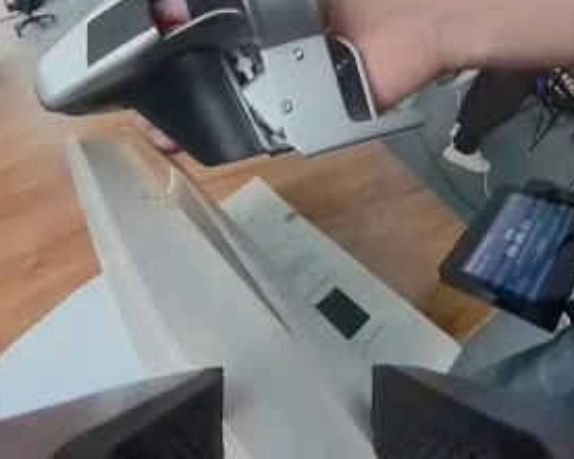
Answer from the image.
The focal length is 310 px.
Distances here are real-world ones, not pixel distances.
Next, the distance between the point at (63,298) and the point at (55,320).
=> About 8 cm
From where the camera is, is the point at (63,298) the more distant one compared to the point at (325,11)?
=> Yes
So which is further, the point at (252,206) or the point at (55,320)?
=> The point at (252,206)
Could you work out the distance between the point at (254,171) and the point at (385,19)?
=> About 29 cm
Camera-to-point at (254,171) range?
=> About 39 cm
